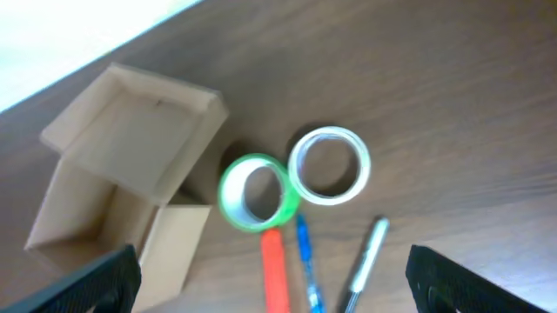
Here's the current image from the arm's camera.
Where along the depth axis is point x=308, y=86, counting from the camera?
15.0 in.

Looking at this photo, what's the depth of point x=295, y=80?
15.3 in.

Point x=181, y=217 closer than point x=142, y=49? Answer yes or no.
Yes.

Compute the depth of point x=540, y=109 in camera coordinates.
11.4 in.

